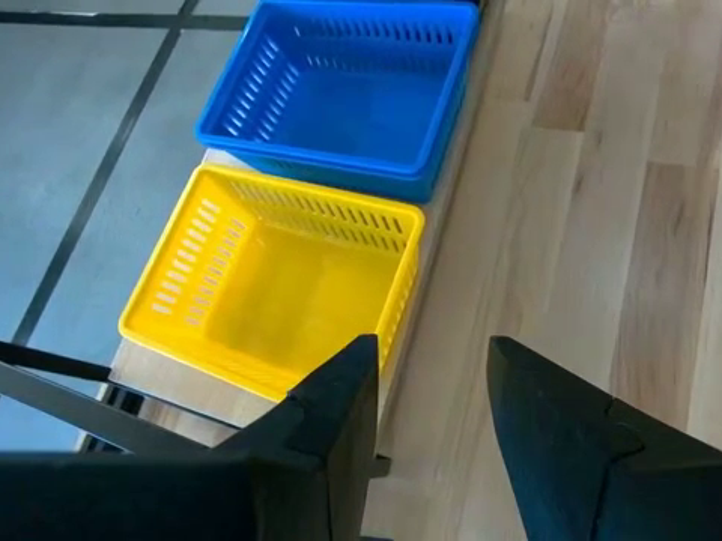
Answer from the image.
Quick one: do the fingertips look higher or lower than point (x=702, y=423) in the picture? higher
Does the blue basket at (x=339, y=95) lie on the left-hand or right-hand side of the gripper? left
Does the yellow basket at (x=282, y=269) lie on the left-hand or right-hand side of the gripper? left
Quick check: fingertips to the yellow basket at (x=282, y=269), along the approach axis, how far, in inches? 8.7 in
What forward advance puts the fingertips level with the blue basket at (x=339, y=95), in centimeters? 29.7 cm
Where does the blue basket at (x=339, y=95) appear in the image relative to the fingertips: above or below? above
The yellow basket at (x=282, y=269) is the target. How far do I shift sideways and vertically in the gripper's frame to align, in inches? 3.6 in left, 2.2 in down
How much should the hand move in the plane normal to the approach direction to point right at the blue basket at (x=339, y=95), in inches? 2.2 in left, 2.3 in up
